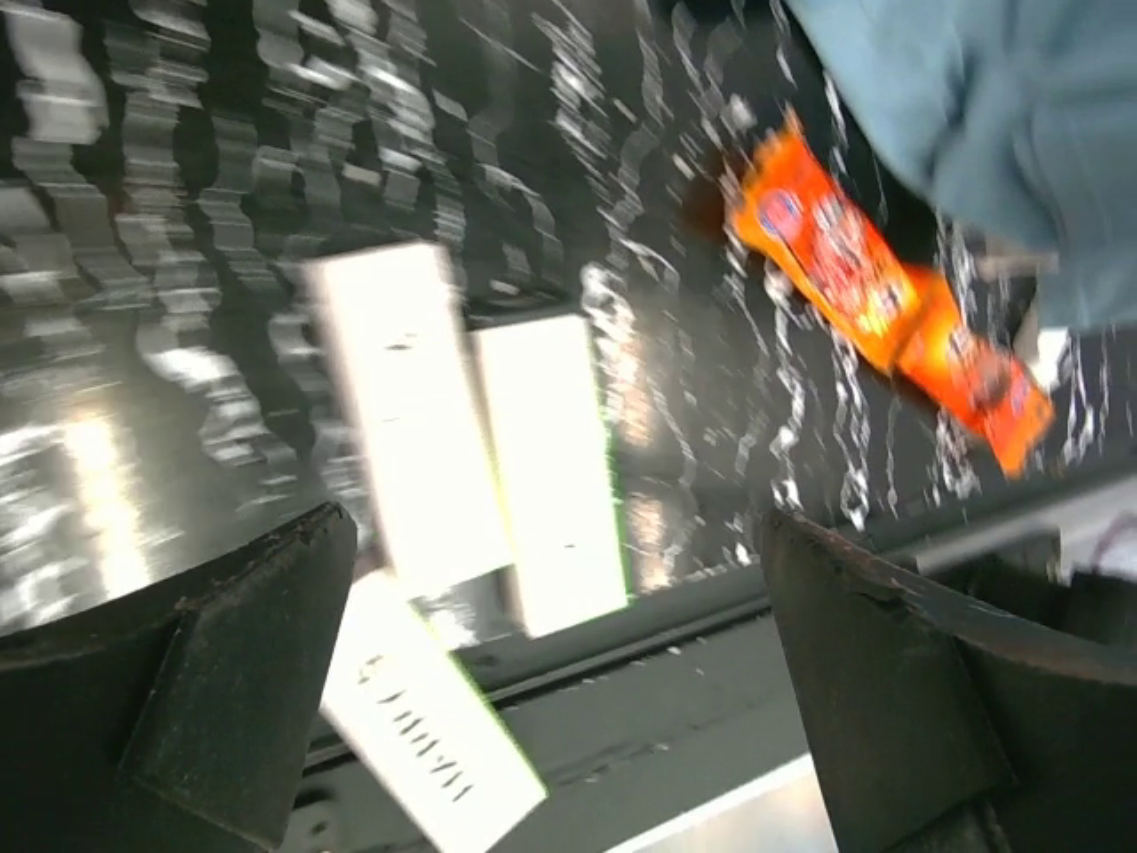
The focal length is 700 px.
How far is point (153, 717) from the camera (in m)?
0.07
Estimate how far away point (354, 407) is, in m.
0.32
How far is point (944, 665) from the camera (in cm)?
8.0
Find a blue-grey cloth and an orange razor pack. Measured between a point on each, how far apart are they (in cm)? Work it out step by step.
Blue-grey cloth: at (997, 105), depth ~ 45.4 cm
Orange razor pack: at (898, 311), depth ~ 46.5 cm
Offset in the image plane ~ 14.9 cm
Depth offset = 46.5 - 45.4 = 1.1 cm
Straight-line distance = sqrt(offset in the image plane**2 + depth offset**2) = sqrt(14.9**2 + 1.1**2) = 14.9 cm
